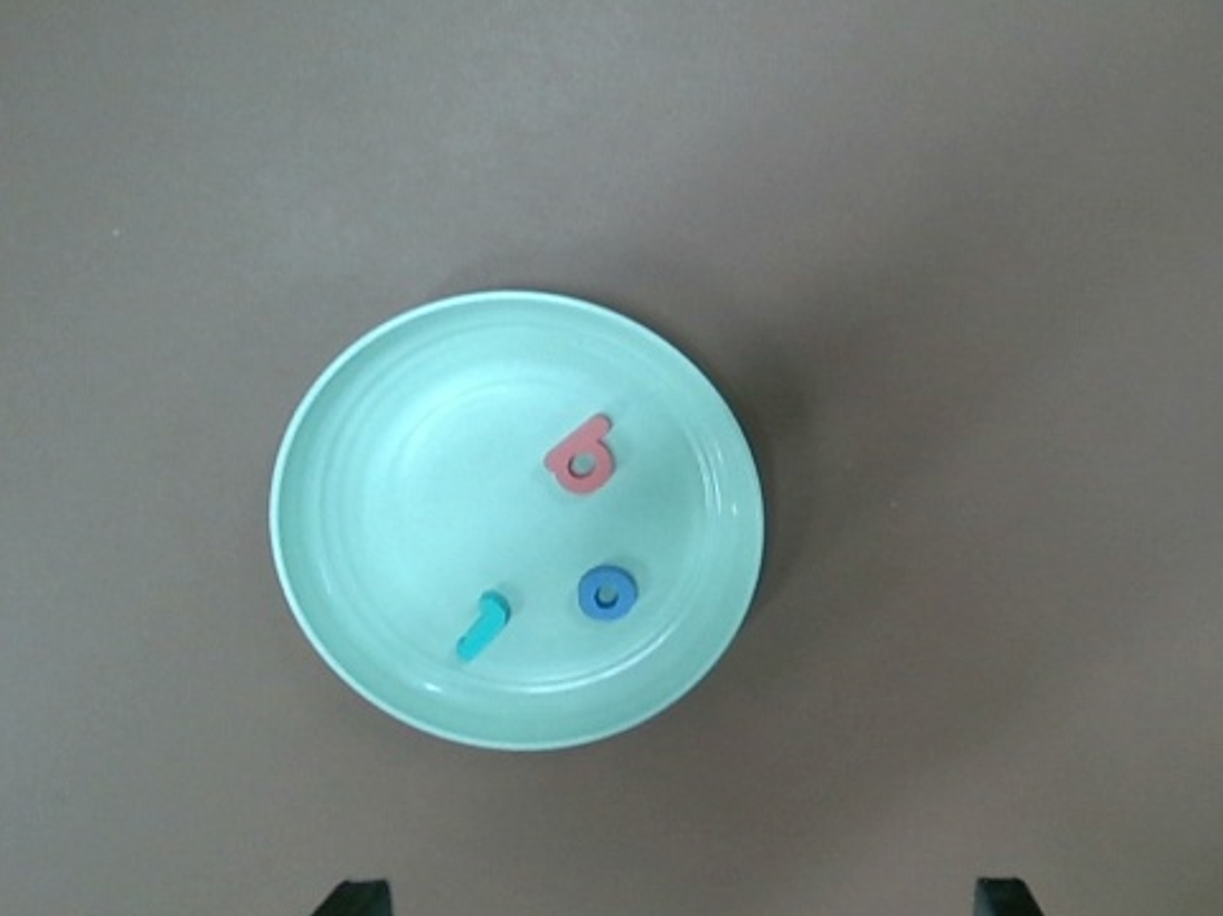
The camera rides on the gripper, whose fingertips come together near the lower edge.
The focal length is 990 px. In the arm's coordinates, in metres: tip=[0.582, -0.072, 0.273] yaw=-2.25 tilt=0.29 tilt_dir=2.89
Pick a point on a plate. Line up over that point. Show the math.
Plate: at (518, 503)
Where the gripper would land: (643, 455)
Offset right in the image ≈ -0.053 m
Offset up in the image ≈ -0.019 m
Image right, in the arm's axes = (cos(yaw), sin(yaw)) = (cos(-2.25), sin(-2.25)) = (-0.628, -0.778)
Image up, in the arm's axes = (-sin(yaw), cos(yaw)) = (0.778, -0.628)
Move = offset right × image right + offset up × image up = -0.053 × (-0.628, -0.778) + (-0.019) × (0.778, -0.628) = (0.019, 0.053) m
Goal = tip + move = (0.582, -0.072) + (0.019, 0.053) = (0.601, -0.019) m
Distance to move = √(0.019² + 0.053²) = 0.056 m
Already lined up (within 0.02 m)? 0.056 ≥ 0.02, so no
